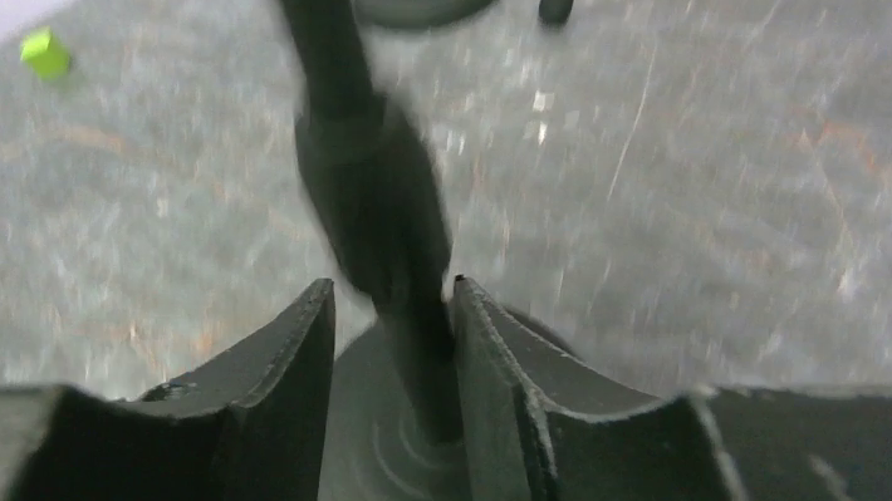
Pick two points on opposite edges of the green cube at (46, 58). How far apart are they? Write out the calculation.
Real size ~ 4.3 cm
Edge pixels: (28, 35), (59, 74)
Apparent size = sqrt((59 - 28)**2 + (74 - 35)**2) = 50 px
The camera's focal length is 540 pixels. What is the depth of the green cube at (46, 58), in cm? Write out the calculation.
Depth = focal length * real size / apparent size = 540 * 4.3 / 50 = 46.4 cm
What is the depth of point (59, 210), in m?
0.342
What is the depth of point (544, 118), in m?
0.291
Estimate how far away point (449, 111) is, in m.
0.312
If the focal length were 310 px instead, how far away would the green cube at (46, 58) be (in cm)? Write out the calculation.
Depth = focal length * real size / apparent size = 310 * 4.3 / 50 = 26.7 cm
